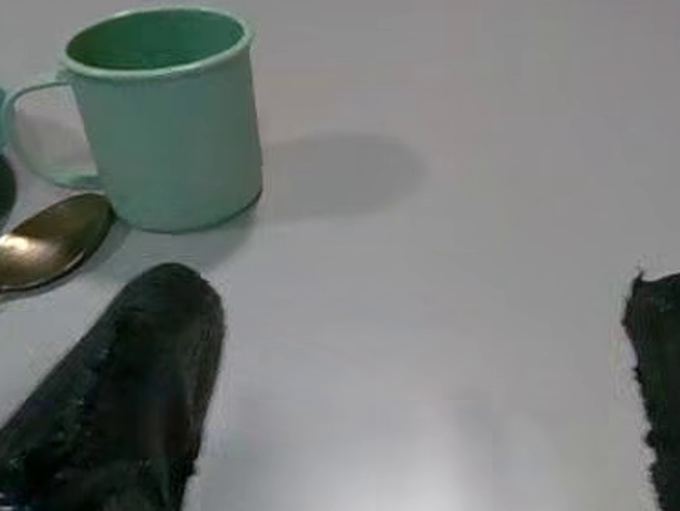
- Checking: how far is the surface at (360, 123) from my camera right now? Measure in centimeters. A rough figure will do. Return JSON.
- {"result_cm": 41}
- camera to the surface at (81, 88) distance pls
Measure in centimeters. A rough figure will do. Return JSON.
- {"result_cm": 29}
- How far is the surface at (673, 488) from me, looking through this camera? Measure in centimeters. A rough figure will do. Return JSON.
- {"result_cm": 9}
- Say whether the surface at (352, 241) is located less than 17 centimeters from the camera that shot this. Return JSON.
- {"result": false}
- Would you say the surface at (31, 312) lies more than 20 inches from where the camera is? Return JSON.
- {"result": false}
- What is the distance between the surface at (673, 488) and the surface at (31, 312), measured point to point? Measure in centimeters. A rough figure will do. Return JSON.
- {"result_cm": 26}
